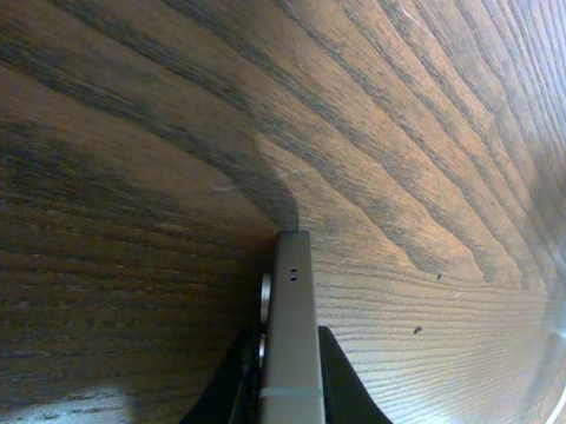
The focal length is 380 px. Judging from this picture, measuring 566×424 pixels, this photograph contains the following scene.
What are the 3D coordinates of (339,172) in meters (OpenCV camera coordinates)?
(0.015, -0.011, 0.103)

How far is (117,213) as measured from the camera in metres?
0.069

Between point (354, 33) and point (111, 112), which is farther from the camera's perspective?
point (354, 33)

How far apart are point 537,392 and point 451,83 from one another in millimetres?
569

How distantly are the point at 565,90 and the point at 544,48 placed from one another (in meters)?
0.053

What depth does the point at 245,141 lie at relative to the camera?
0.266ft

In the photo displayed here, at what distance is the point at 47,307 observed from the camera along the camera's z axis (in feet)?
0.217

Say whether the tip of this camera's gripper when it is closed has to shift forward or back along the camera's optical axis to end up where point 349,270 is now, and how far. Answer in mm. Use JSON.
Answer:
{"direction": "forward", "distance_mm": 26}

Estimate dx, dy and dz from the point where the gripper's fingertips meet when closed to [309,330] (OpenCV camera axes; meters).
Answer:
(0.003, -0.012, -0.026)

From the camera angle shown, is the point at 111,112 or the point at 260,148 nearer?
the point at 111,112

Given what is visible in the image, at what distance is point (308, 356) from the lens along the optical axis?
0.211 ft

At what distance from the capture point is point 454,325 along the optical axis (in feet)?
0.669

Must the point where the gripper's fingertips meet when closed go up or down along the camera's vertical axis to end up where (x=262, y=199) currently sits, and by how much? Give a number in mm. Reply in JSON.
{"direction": "up", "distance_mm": 37}

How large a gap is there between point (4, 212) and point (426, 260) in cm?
14.1

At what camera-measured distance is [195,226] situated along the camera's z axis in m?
0.080

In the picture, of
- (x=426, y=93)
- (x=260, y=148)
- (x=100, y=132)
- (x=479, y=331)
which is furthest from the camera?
(x=479, y=331)

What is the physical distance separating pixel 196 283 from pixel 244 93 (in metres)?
0.042

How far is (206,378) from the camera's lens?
0.315 ft

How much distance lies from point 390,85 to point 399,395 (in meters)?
0.150

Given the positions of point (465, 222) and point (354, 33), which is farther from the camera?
point (465, 222)

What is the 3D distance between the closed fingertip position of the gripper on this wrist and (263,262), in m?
0.023

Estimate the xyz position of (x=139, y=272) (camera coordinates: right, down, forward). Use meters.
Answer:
(-0.028, 0.012, 0.075)

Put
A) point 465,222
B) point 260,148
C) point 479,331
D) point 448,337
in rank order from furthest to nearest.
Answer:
1. point 479,331
2. point 448,337
3. point 465,222
4. point 260,148

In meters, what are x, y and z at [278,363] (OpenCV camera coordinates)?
(-0.001, 0.024, 0.061)

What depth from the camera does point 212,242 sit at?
0.275ft

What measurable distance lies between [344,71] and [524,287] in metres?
0.266

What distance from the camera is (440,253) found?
6.41 inches
